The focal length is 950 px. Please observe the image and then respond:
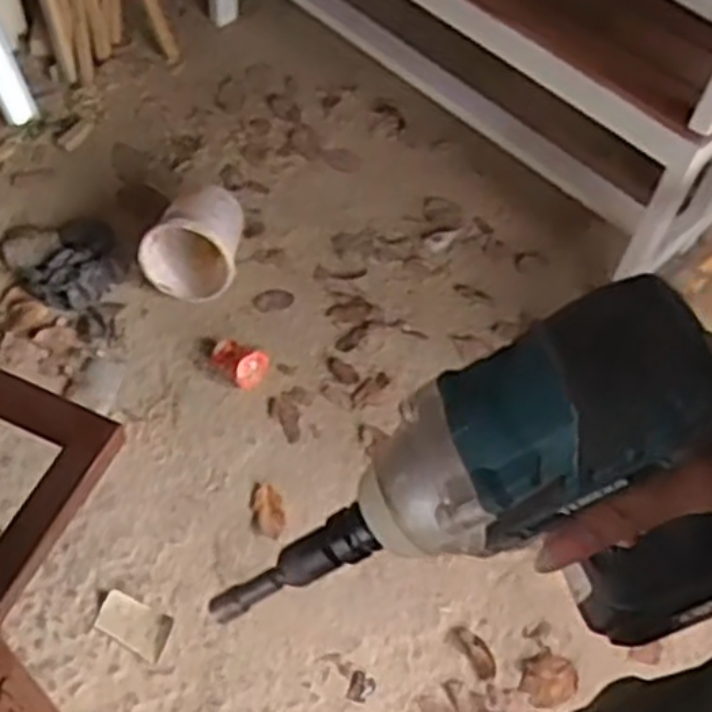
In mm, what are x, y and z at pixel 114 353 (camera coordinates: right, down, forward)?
(-476, -4, 1865)

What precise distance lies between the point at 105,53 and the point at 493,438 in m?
2.269

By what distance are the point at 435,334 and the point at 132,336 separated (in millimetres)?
606

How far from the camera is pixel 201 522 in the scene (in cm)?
166.6

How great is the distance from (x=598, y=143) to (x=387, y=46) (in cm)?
57.8

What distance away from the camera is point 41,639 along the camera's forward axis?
1.525m

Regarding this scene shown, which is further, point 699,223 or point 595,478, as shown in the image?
point 699,223

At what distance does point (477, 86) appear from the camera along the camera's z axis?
2227 millimetres

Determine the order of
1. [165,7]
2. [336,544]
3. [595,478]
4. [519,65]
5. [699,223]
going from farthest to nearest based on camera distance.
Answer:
[165,7] → [699,223] → [519,65] → [336,544] → [595,478]

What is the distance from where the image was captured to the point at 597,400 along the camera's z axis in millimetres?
291

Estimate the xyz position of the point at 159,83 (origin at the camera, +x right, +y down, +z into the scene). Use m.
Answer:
(-0.478, -0.661, 2.337)

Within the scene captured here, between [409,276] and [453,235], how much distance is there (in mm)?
135

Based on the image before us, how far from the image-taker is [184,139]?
2.213 meters

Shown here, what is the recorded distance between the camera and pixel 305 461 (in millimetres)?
1721

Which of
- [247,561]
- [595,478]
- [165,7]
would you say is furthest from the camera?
[165,7]

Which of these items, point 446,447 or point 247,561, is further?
point 247,561

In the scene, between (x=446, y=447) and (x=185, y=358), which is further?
(x=185, y=358)

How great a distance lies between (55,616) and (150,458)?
0.328m

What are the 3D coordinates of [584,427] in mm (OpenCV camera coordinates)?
(69, 22, 292)

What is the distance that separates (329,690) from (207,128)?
131.0 cm

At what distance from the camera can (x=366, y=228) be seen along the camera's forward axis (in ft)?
6.870

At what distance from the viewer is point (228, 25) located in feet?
8.180

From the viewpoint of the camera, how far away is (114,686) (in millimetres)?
1492
